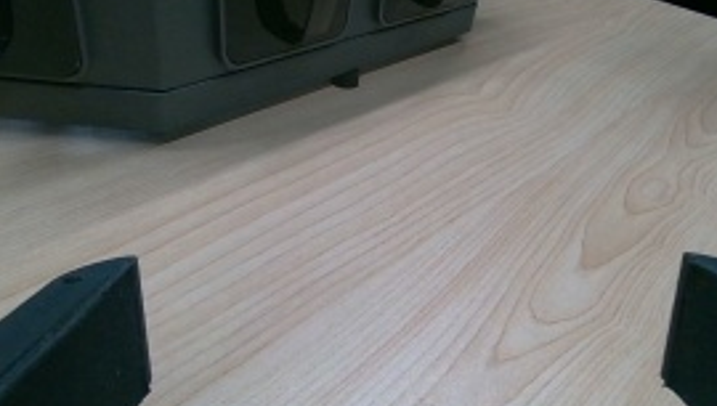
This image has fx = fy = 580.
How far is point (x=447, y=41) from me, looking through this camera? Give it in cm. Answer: 44.3 cm
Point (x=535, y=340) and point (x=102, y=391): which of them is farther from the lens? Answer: point (x=535, y=340)
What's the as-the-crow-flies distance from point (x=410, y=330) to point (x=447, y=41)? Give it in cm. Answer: 30.3 cm
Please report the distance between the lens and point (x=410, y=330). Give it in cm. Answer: 19.3 cm
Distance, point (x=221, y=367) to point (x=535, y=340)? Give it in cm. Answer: 10.6 cm
